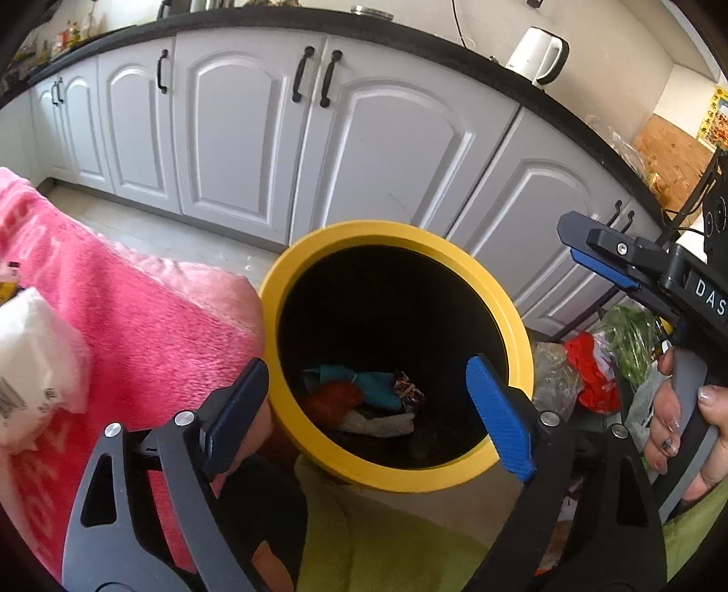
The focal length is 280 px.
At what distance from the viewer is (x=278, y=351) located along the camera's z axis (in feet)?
0.669

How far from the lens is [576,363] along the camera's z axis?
690 mm

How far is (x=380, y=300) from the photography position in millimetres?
376

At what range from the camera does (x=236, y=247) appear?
877mm

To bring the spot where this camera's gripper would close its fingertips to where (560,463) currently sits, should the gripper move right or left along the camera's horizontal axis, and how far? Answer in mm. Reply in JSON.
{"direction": "right", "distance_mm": 53}

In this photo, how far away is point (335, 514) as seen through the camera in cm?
16.0

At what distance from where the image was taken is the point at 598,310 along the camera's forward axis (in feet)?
2.076

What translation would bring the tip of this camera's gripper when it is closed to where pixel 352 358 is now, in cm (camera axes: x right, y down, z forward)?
(-1.9, 7.6, 30.9)

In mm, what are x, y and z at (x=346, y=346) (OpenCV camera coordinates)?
(-27, 87, 426)

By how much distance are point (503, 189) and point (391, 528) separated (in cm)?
63.2

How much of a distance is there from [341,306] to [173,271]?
23.9cm

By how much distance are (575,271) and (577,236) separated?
0.741 meters

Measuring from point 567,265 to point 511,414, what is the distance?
0.790 m

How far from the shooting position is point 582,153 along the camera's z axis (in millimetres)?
412

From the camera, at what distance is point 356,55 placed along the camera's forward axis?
15.20 inches

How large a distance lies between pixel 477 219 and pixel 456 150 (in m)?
0.182

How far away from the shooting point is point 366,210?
2.184 feet

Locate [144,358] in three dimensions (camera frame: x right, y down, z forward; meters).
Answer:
(-0.116, 0.036, 0.111)

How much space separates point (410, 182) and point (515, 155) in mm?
244

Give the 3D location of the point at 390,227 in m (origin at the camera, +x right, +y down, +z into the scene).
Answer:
(0.030, -0.071, 0.313)

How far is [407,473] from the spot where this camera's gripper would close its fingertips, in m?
0.102

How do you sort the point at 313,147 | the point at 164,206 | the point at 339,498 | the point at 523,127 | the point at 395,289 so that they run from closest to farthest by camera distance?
the point at 339,498
the point at 395,289
the point at 523,127
the point at 313,147
the point at 164,206

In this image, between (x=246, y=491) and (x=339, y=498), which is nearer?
(x=246, y=491)

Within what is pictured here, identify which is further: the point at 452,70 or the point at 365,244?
the point at 452,70

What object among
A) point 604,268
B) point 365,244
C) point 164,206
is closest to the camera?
point 604,268

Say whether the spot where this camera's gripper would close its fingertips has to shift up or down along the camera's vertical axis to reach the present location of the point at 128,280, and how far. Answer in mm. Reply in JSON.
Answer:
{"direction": "up", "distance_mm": 41}

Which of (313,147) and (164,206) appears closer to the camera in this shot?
(313,147)
